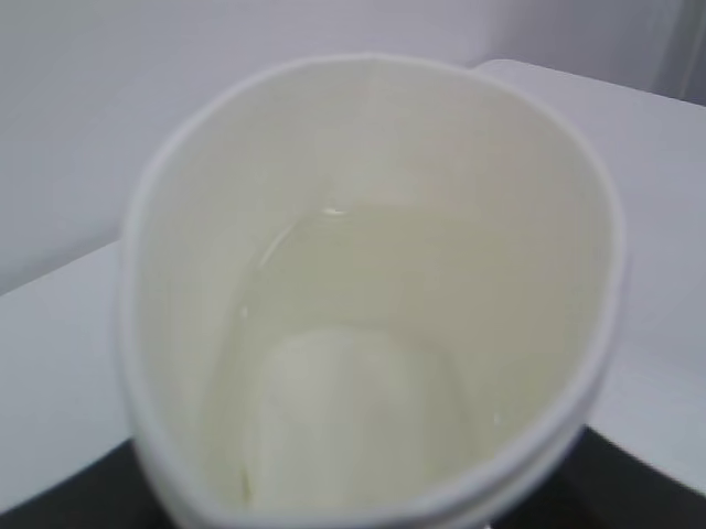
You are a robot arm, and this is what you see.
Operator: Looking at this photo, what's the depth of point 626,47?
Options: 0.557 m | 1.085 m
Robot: 1.085 m
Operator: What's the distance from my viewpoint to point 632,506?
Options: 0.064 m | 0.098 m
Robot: 0.064 m
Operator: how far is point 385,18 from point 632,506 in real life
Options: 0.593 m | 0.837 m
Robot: 0.593 m
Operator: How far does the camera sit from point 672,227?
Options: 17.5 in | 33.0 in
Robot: 17.5 in
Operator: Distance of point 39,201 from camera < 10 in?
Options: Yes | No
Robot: No
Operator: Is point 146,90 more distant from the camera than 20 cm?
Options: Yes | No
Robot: Yes
